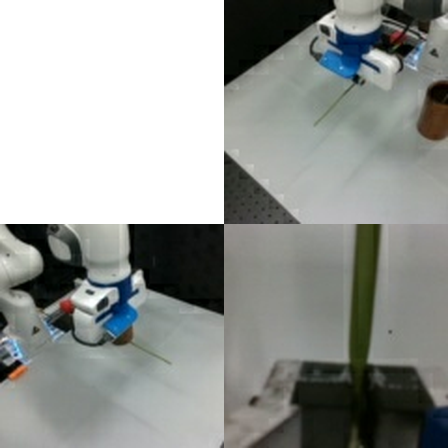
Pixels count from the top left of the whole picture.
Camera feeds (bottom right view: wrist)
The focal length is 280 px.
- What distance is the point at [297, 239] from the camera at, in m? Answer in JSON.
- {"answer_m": 0.241}
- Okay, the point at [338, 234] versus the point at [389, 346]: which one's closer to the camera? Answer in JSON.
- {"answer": "point at [338, 234]"}
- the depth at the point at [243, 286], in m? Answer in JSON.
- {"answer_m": 0.257}
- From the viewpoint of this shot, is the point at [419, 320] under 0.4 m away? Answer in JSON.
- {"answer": true}
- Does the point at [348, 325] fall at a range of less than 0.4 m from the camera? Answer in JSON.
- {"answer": true}
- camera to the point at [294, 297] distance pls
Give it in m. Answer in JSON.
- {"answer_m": 0.261}
